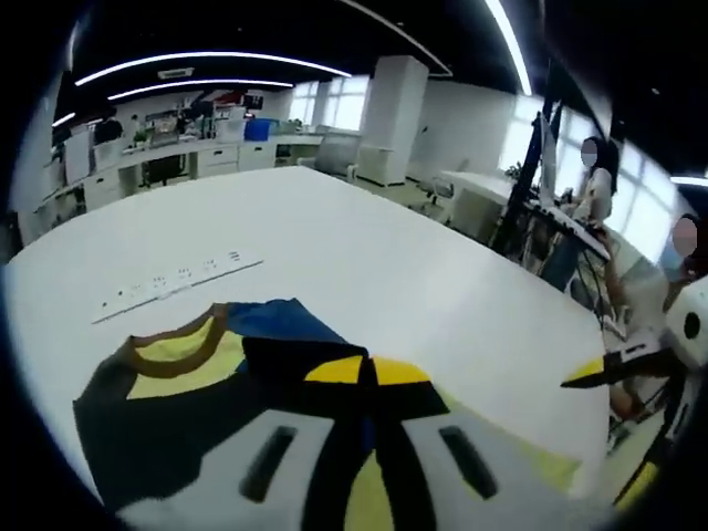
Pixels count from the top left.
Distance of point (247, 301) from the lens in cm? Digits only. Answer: 25.0
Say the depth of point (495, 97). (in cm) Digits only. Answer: 324.2
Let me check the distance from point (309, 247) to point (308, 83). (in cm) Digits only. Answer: 742.3
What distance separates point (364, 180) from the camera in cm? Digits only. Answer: 414.6
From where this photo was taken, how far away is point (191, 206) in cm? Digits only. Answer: 45.0
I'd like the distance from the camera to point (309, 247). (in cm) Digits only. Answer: 38.1
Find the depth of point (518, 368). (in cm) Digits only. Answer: 21.9
